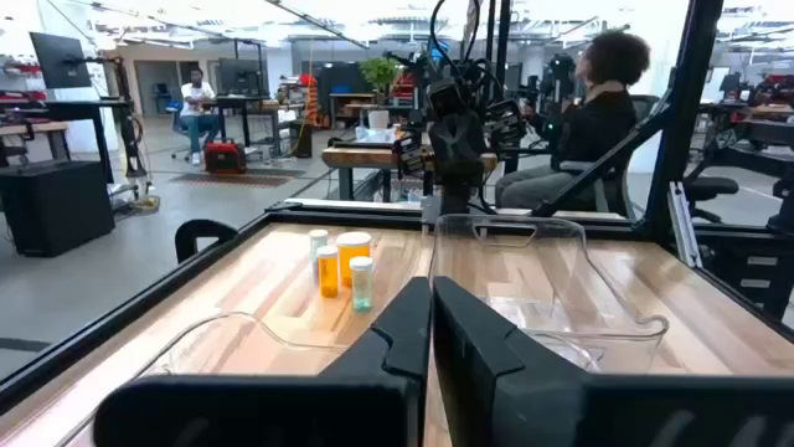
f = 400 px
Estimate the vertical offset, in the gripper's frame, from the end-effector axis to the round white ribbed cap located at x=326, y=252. 14.6 centimeters down
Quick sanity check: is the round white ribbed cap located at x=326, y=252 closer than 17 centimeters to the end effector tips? no
